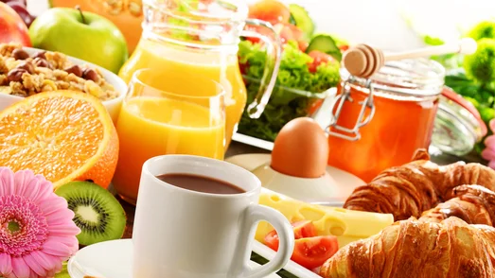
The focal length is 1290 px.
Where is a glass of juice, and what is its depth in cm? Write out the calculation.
Position in the image: (167, 122)
Opposite edges: (113, 179), (216, 81)
Apparent span = sqrt((216 - 113)^2 + (179 - 81)^2) = 142 px
Actual span ≈ 11.0 cm
Distance = focal length * actual span / apparent span = 1290 * 11.0 / 142 = 99.9 cm
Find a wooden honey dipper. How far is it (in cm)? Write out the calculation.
Position in the image: (378, 58)
Opposite edges: (344, 63), (476, 44)
Apparent span = sqrt((476 - 344)^2 + (63 - 44)^2) = 133 px
Actual span ≈ 11.5 cm
Distance = focal length * actual span / apparent span = 1290 * 11.5 / 133 = 111.5 cm
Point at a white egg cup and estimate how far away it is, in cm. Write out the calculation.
Position in the image: (300, 185)
Opposite edges: (226, 160), (363, 184)
Apparent span = sqrt((363 - 226)^2 + (184 - 160)^2) = 139 px
Actual span ≈ 11.8 cm
Distance = focal length * actual span / apparent span = 1290 * 11.8 / 139 = 109.5 cm
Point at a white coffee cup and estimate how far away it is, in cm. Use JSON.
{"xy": [201, 234], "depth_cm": 78.5}
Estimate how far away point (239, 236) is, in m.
0.801
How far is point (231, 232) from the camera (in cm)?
79.4
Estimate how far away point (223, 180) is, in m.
0.822
